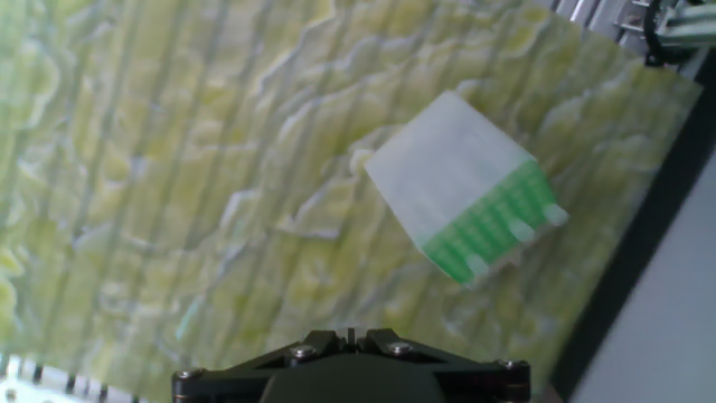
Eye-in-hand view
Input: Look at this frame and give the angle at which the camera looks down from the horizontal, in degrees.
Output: 74 degrees
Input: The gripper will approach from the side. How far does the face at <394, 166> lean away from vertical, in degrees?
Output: 32 degrees
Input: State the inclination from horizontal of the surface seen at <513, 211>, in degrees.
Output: 27 degrees
